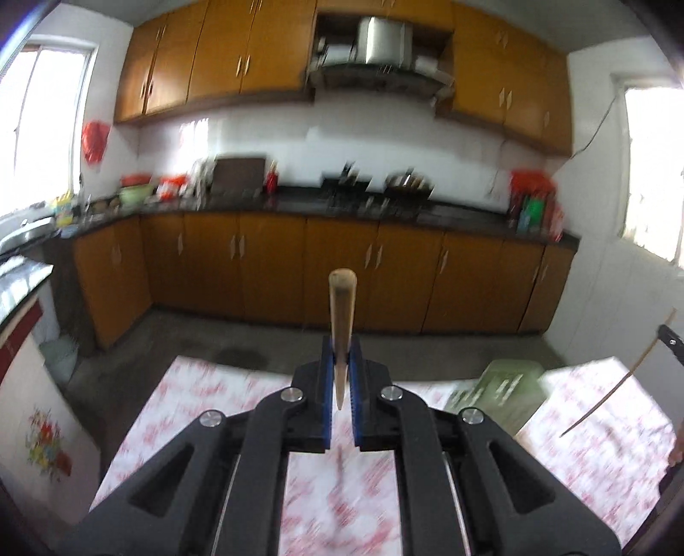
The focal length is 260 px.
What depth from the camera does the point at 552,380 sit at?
1.438 ft

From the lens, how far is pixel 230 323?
63.48 inches

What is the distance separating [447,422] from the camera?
0.070 m

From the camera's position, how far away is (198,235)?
1.376 metres

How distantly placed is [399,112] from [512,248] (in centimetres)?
122.3

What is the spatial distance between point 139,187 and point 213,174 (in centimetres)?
64.2

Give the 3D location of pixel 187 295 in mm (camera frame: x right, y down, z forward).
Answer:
(-1014, 110, 1537)

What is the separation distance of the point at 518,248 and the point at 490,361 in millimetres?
739

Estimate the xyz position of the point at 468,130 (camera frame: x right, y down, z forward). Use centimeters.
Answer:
(98.4, -114.3, 160.7)

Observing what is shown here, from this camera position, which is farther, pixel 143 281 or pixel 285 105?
pixel 285 105

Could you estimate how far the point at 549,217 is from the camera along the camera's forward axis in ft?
4.956

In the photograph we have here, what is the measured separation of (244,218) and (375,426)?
1.432 m

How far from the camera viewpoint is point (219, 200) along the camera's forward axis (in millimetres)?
1526

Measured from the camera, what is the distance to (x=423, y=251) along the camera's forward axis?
1405 millimetres

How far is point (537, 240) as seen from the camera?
4.430ft

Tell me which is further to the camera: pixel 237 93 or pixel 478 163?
pixel 478 163

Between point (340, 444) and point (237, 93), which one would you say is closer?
point (340, 444)
